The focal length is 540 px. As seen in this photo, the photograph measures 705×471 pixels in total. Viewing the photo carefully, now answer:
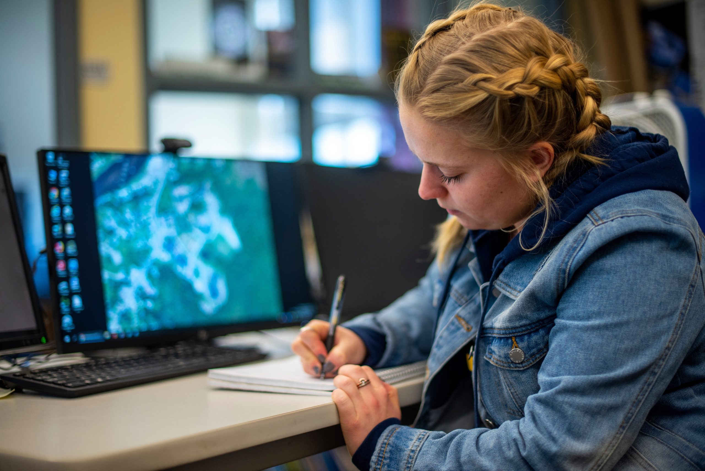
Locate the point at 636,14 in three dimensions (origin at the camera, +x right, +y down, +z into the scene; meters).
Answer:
(1.52, -1.18, 2.88)

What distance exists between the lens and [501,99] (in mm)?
666

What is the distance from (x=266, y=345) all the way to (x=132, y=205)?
0.40 m

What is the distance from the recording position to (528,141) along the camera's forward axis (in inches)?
27.8

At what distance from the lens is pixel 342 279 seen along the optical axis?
0.92 metres

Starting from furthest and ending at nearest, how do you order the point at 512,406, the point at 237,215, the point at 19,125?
the point at 19,125
the point at 237,215
the point at 512,406

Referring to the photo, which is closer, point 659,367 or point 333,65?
point 659,367

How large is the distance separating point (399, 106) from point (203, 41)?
2244 mm

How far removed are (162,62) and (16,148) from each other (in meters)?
0.74

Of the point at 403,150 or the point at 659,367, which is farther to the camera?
the point at 403,150

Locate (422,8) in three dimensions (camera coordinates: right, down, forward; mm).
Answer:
(437, -1411, 3369)

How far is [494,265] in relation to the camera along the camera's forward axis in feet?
2.60

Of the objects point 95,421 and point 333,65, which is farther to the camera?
point 333,65

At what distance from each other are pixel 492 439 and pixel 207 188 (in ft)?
2.47

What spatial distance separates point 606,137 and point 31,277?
36.6 inches

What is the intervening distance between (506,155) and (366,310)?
61cm

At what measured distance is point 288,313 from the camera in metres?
1.20

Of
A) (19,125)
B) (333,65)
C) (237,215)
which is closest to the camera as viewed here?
(237,215)

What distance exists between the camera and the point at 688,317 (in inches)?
24.3

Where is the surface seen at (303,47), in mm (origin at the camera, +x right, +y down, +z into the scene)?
(-262, -998, 2879)

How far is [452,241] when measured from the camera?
100 cm

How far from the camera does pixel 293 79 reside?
113 inches

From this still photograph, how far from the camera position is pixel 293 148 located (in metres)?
2.98
